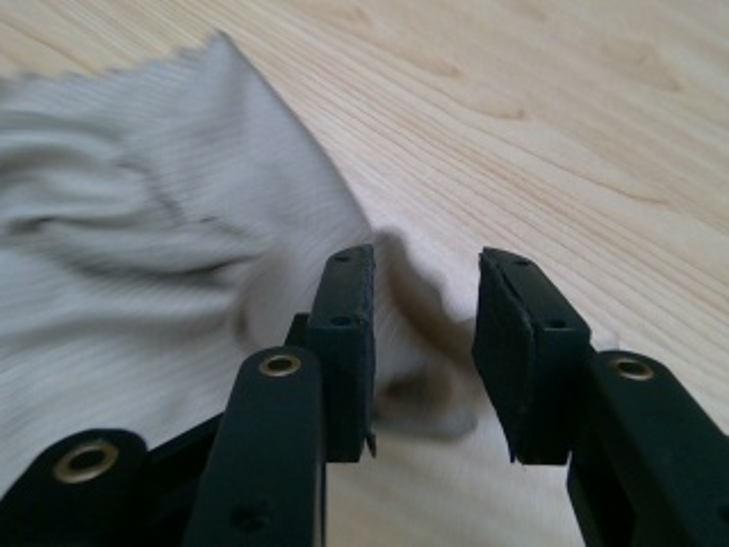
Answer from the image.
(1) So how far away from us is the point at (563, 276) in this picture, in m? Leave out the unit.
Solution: 0.170
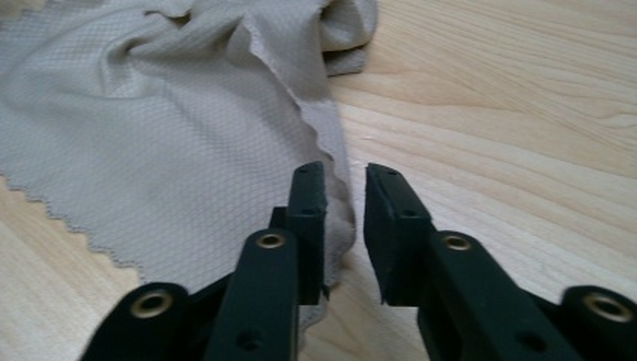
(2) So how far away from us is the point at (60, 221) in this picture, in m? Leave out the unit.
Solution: 0.137
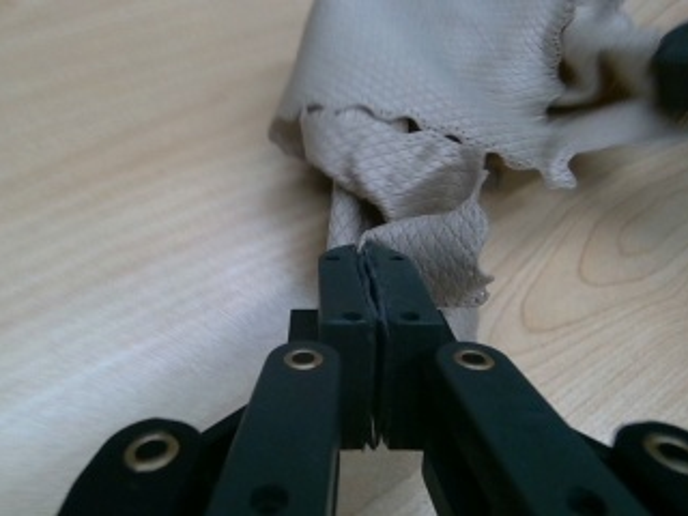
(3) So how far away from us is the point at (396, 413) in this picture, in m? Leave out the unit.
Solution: 0.077
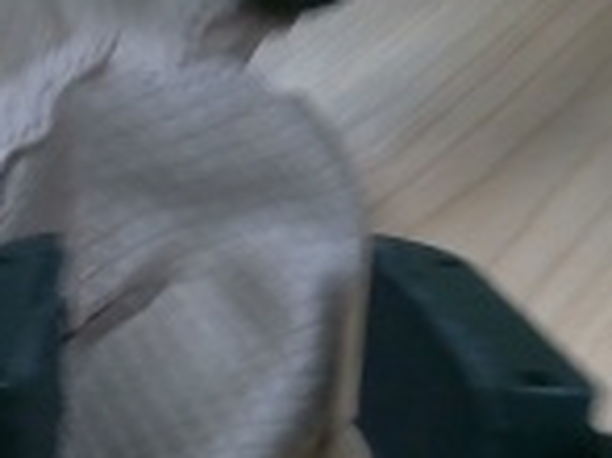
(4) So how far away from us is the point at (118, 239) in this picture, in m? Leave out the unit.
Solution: 0.108
